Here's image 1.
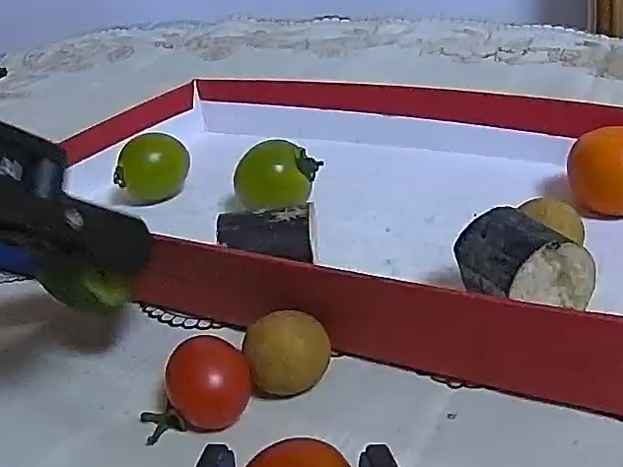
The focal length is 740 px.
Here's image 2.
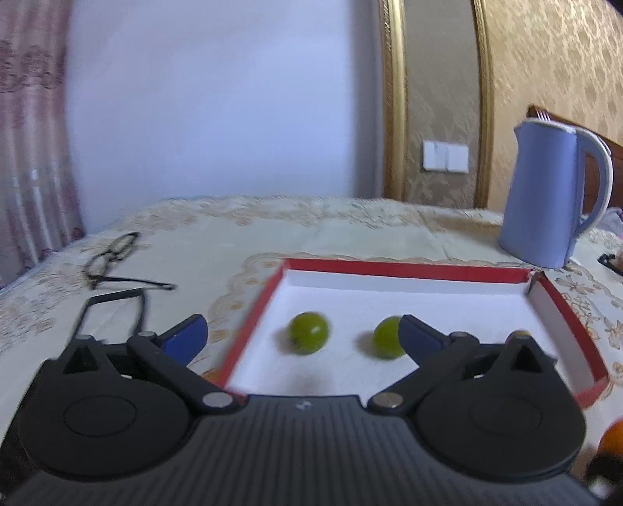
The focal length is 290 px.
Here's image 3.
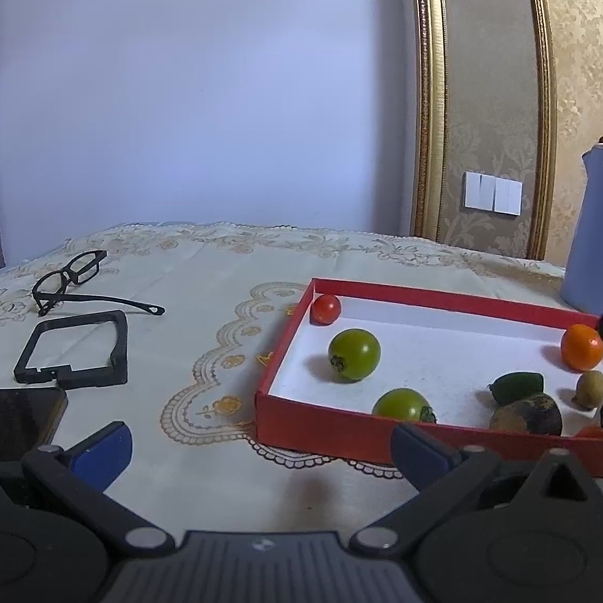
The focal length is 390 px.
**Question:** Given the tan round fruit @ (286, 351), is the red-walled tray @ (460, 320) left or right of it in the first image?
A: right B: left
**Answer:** A

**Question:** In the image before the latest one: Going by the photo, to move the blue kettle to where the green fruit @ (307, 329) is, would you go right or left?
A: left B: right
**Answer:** A

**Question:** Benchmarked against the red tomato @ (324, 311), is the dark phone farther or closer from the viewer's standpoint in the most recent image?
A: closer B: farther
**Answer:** A

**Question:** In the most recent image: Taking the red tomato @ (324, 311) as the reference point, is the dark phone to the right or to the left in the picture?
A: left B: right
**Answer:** A

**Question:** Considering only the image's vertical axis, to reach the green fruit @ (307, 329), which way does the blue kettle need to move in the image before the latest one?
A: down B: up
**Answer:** A

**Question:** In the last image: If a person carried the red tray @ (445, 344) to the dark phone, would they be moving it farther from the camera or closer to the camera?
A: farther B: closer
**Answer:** B

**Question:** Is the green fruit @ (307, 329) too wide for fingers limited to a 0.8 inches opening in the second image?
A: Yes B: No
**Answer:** A

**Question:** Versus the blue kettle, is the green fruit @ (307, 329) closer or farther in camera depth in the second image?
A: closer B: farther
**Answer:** A

